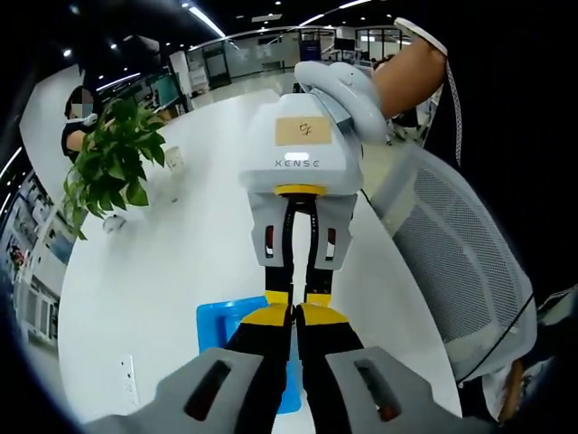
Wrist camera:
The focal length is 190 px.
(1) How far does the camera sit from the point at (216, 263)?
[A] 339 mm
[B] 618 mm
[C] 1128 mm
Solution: [A]
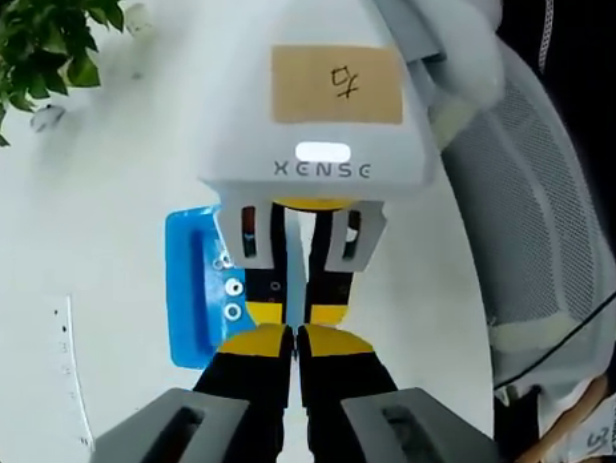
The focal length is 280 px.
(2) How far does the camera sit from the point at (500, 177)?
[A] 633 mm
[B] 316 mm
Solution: [B]
